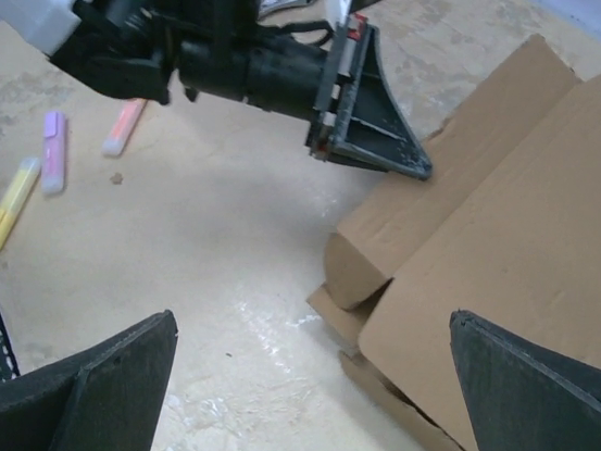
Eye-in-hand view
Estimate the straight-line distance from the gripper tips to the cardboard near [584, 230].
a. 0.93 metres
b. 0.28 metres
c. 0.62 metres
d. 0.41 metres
b
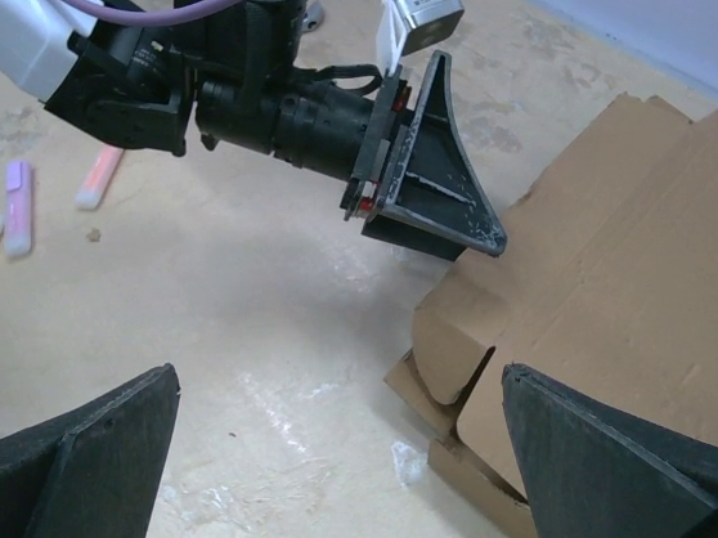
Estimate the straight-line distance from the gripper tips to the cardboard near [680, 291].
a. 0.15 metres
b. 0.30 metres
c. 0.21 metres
b
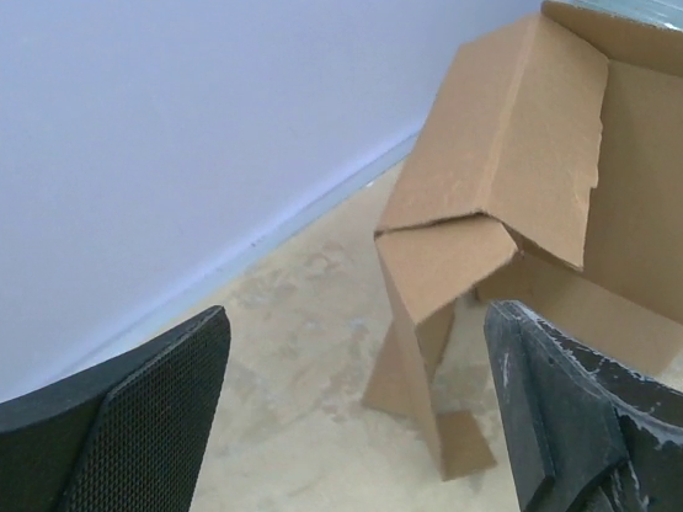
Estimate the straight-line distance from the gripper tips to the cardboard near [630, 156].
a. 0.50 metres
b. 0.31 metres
b
